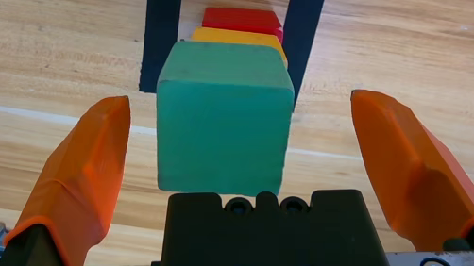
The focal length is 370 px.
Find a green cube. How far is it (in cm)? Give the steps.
Pixel: (224, 94)
Endpoints: (157, 114), (289, 122)
Apparent span = sqrt((289 - 157)^2 + (122 - 114)^2) = 132 px
True span ≈ 4.0 cm
Distance = focal length * true span / apparent span = 370 * 4.0 / 132 = 11.2 cm
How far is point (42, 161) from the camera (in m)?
0.267
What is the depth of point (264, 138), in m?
0.114
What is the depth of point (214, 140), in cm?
11.5
